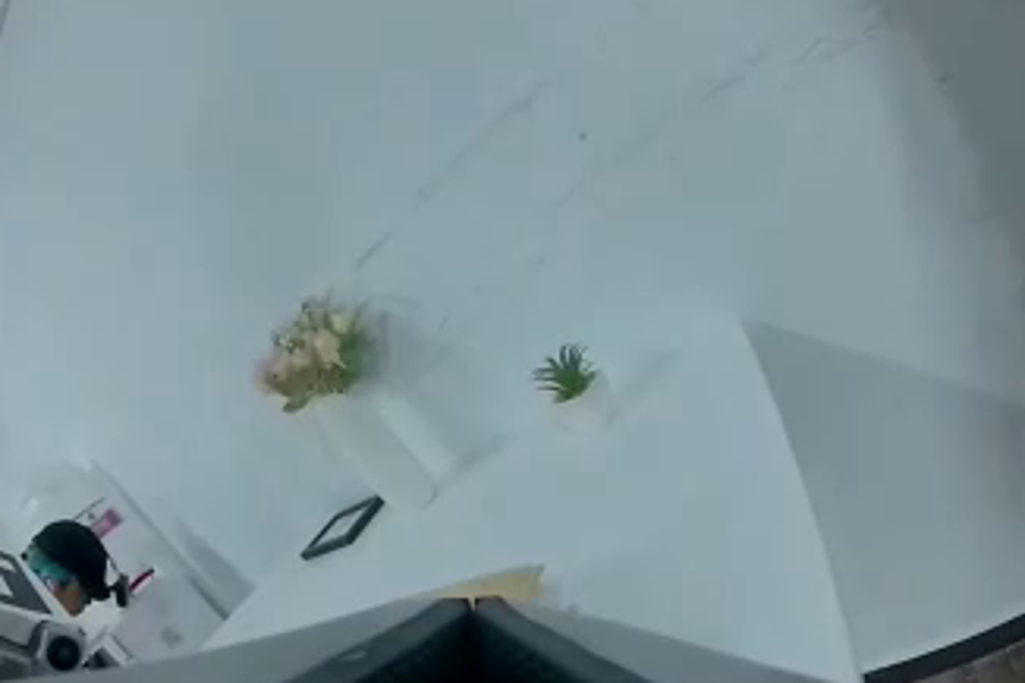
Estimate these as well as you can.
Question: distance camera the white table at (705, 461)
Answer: Estimated at 32.2 centimeters.

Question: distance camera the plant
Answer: Estimated at 48.6 centimeters.

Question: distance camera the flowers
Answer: Estimated at 58.1 centimeters.

